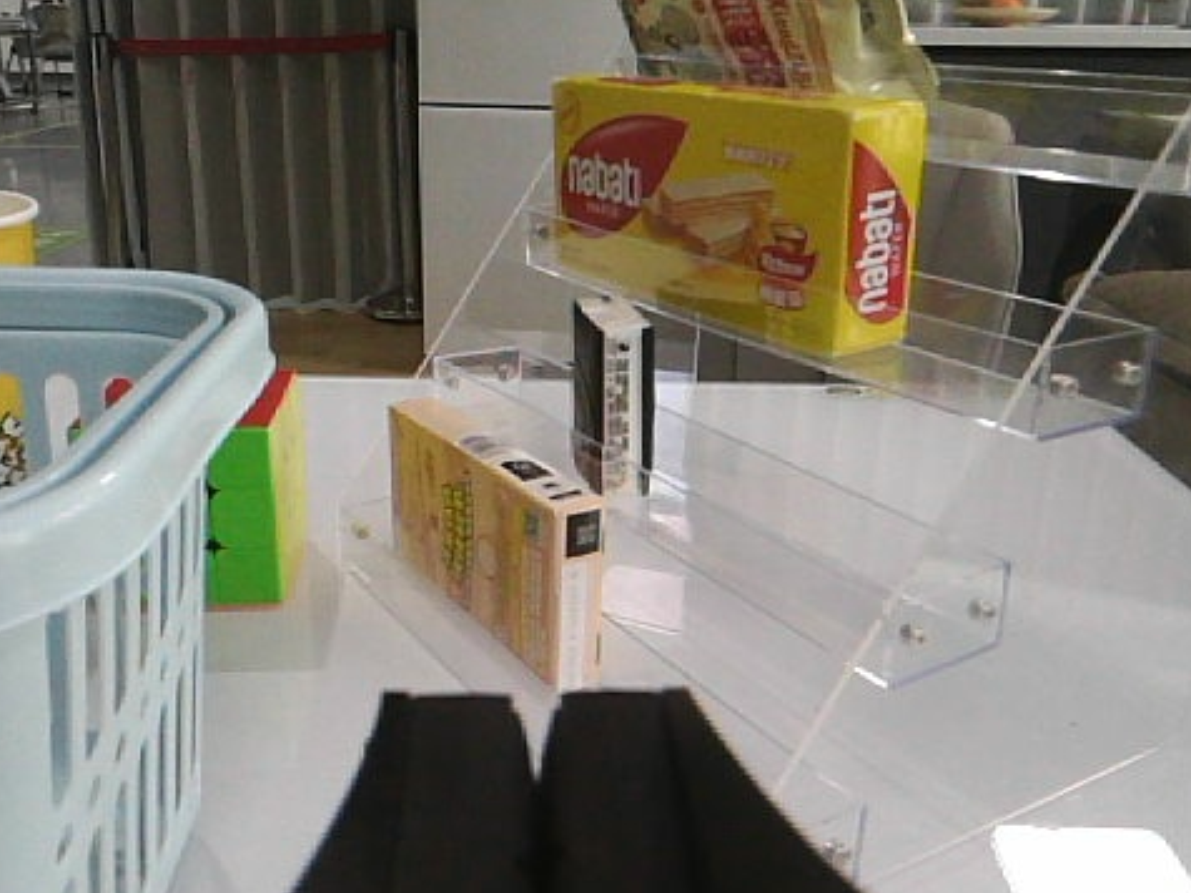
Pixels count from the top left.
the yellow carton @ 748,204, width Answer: approximately 9.0 cm
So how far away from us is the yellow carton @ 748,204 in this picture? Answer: approximately 48.1 cm
